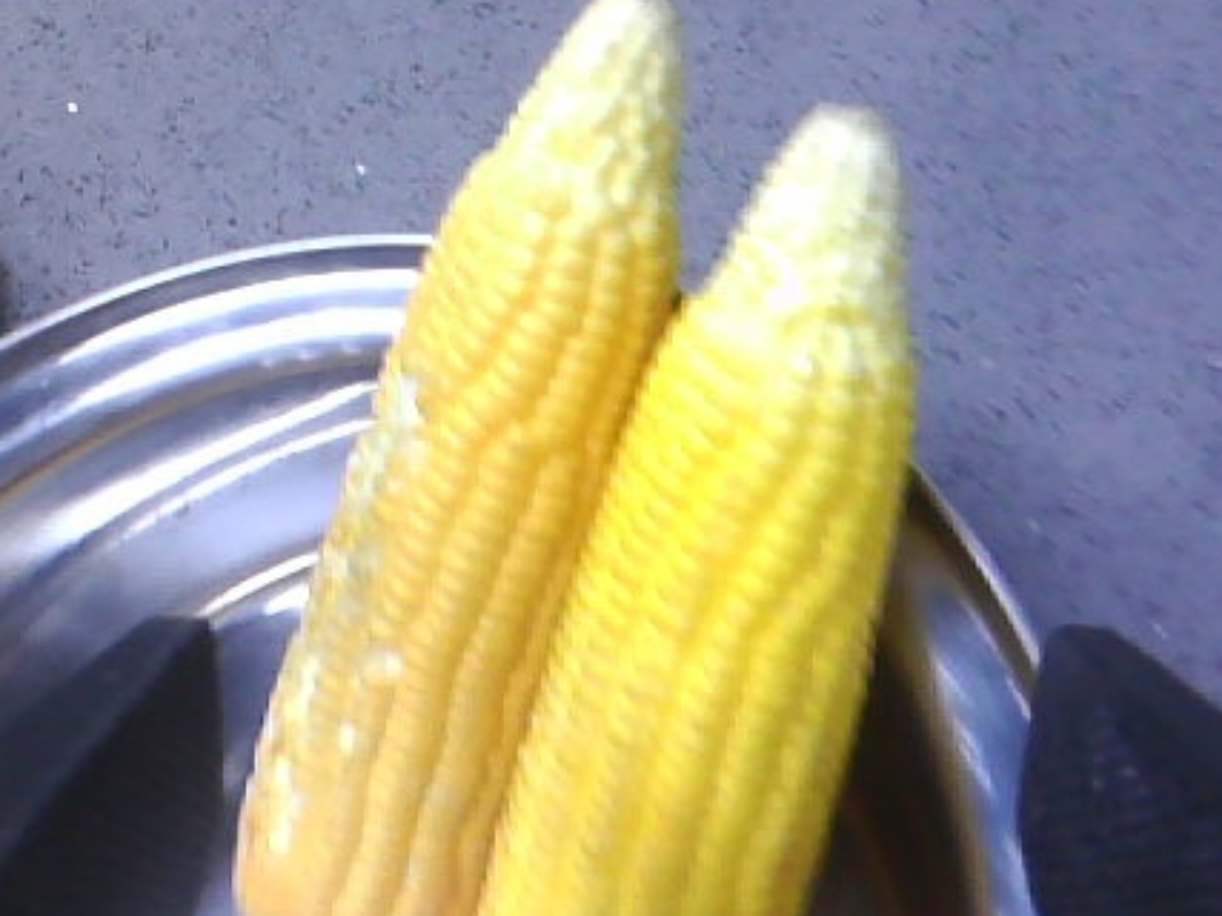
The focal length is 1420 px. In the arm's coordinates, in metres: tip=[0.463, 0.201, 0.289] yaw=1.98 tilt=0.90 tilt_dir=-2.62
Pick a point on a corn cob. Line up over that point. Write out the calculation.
Corn cob: pixel (542, 301)
Where the gripper would land: (701, 891)
Offset right in the picture ≈ -0.020 m
Offset up in the picture ≈ 0.080 m
Picture right, in the arm's axes = (cos(yaw), sin(yaw)) = (cos(1.98), sin(1.98)) = (-0.398, 0.917)
Picture up, in the arm's axes = (-sin(yaw), cos(yaw)) = (-0.917, -0.398)
Move = offset right * picture right + offset up * picture up = -0.020 * (-0.398, 0.917) + 0.080 * (-0.917, -0.398) = (-0.065, -0.050) m
Target = tip + move = (0.463, 0.201) + (-0.065, -0.050) = (0.398, 0.151) m
Length of the move = sqrt((-0.065)^2 + (-0.050)^2) = 0.082 m
Lined up to begin with (within 0.02 m)? 0.082 >= 0.02, so no
